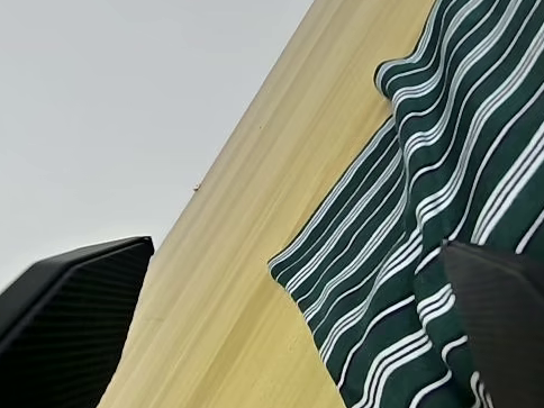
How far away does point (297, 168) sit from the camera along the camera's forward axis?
354mm

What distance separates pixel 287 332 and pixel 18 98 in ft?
1.93

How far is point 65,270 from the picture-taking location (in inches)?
2.47

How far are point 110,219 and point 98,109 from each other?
20.0cm

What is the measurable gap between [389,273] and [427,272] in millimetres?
24

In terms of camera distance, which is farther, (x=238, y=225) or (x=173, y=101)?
(x=173, y=101)

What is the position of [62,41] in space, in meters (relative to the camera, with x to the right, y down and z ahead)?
(-0.334, -0.260, 0.563)

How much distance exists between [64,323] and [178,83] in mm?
649

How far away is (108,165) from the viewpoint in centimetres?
63.4

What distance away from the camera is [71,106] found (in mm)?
589

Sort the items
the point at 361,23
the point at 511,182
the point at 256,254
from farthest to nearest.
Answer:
the point at 361,23 > the point at 256,254 > the point at 511,182

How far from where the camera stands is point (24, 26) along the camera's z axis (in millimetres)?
543

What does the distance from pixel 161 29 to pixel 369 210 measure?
557 millimetres

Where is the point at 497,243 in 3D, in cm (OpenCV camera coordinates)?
(9.2, 1.6, 13.6)

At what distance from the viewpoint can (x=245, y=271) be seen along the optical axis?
1.057 ft

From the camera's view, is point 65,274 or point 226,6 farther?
point 226,6

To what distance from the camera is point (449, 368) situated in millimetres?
125

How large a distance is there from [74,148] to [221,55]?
31.6cm

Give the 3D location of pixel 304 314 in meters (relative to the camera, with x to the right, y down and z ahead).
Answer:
(0.021, 0.072, 0.219)

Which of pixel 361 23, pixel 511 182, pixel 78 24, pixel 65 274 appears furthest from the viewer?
pixel 78 24

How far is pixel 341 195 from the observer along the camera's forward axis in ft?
0.85

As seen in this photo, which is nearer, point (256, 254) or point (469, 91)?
point (469, 91)

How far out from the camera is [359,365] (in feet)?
0.53
